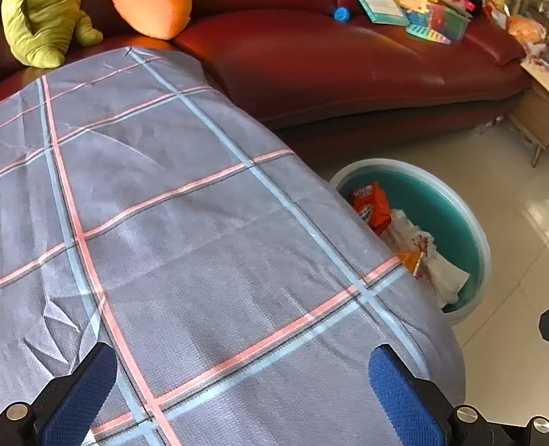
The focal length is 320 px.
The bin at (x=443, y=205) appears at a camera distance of 0.399 m.
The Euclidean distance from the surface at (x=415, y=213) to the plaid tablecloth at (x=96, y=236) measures 0.418 m.
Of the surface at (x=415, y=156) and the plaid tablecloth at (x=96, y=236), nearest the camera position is the plaid tablecloth at (x=96, y=236).
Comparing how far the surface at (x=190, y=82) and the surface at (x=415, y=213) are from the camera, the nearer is the surface at (x=190, y=82).
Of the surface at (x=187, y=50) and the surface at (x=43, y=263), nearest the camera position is the surface at (x=43, y=263).
